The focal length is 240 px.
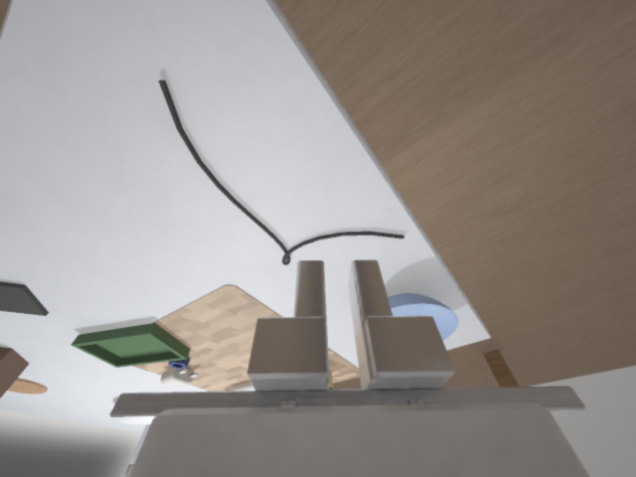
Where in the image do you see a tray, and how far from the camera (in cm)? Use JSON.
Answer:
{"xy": [132, 347], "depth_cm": 37.6}

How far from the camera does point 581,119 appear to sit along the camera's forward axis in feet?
3.454

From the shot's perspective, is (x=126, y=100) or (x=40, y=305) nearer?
(x=126, y=100)

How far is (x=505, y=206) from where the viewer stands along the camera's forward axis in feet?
4.425

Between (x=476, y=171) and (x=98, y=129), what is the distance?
1426 mm

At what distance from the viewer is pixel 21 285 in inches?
10.89

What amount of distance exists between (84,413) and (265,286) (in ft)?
2.501

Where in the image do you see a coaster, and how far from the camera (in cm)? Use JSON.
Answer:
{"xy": [27, 387], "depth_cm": 48.7}

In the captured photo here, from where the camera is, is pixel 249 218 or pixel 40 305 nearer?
pixel 249 218

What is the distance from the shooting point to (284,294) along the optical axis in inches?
11.66

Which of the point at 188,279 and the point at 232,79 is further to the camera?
the point at 188,279

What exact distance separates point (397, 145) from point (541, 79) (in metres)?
0.567

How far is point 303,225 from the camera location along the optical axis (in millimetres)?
225

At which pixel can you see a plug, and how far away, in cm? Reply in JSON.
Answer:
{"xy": [177, 377], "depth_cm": 41.5}

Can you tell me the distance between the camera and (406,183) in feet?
4.097

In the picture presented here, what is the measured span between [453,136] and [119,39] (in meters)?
1.250

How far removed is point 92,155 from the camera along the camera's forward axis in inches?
7.07

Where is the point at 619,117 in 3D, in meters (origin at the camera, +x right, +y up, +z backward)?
(1.302, 0.521, -1.049)

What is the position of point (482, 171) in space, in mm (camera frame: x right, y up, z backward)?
(818, 334, -1209)

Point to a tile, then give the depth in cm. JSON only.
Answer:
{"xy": [20, 300], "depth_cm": 29.0}

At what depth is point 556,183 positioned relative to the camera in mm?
1257
